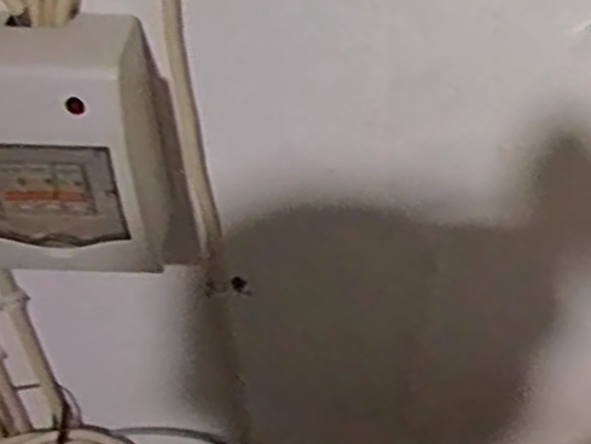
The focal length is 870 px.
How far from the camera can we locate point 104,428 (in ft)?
2.915

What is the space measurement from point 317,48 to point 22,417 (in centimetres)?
49.8

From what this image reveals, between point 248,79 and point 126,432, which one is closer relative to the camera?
point 248,79

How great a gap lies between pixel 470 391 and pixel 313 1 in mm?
435

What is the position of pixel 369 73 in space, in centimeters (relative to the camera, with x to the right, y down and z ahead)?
(5.0, -10.1, 59.3)

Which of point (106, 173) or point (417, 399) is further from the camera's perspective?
point (417, 399)

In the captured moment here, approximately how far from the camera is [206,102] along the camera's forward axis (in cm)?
60.6

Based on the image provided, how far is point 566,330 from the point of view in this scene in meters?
0.773

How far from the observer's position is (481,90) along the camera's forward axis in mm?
590

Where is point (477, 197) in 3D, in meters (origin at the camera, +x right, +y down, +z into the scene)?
(0.138, -0.018, 0.653)

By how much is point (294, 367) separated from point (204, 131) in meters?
0.283

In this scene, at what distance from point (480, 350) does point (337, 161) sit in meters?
0.264

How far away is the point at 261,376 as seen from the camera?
82.5 cm

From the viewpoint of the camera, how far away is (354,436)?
0.880m

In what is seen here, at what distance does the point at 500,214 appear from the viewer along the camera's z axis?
2.190 ft

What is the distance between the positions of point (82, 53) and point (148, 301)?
0.291 metres

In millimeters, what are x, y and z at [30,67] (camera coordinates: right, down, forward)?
(-152, -89, 519)

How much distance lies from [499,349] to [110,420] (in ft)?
1.274

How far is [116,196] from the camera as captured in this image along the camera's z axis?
0.574 meters

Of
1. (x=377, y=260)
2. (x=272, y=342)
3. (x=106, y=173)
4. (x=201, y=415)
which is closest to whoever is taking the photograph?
(x=106, y=173)

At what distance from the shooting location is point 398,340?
78.4cm

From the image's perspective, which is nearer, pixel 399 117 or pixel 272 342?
pixel 399 117

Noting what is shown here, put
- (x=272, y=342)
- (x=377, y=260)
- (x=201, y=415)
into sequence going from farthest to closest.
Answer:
1. (x=201, y=415)
2. (x=272, y=342)
3. (x=377, y=260)
